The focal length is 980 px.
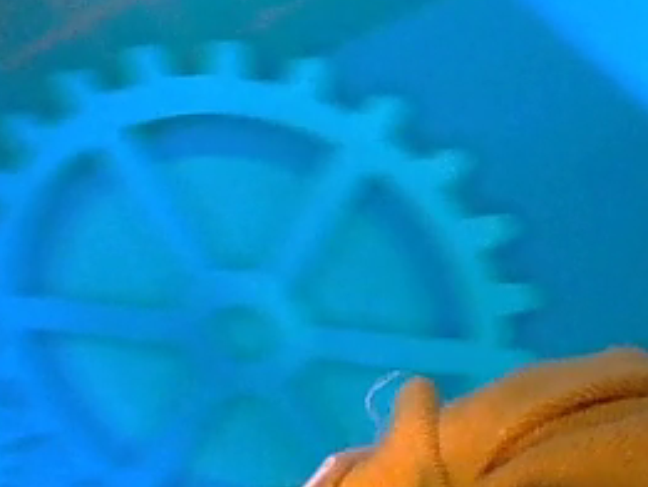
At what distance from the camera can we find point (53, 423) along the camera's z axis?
0.54 metres

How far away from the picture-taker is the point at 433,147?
1.382 ft

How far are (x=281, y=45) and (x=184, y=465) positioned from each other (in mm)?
236

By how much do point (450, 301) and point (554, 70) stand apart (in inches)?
4.75

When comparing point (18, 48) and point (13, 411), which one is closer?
point (18, 48)

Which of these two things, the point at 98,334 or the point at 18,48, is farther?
the point at 98,334

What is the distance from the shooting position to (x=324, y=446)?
0.51 metres

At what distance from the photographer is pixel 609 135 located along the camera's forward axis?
1.306 ft

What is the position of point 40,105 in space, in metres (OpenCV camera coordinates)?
(-0.126, -0.063, 0.461)

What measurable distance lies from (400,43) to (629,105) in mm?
99

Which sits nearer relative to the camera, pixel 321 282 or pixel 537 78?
pixel 537 78

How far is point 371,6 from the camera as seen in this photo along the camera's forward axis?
1.316ft

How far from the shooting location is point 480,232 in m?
0.43

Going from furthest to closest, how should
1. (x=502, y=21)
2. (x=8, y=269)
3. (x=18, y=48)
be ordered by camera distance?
1. (x=8, y=269)
2. (x=18, y=48)
3. (x=502, y=21)

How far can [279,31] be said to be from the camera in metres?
0.42

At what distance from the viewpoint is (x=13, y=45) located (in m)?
0.45

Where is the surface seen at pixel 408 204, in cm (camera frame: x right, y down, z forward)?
(3.9, -1.7, 43.6)

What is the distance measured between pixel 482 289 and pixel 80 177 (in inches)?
7.62

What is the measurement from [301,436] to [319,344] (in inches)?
2.20

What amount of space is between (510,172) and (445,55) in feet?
0.19

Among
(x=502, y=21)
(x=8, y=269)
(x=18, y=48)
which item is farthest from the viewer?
(x=8, y=269)

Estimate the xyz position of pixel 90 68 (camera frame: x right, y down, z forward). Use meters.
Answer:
(-0.101, -0.078, 0.446)

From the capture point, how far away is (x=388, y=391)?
18.97 inches
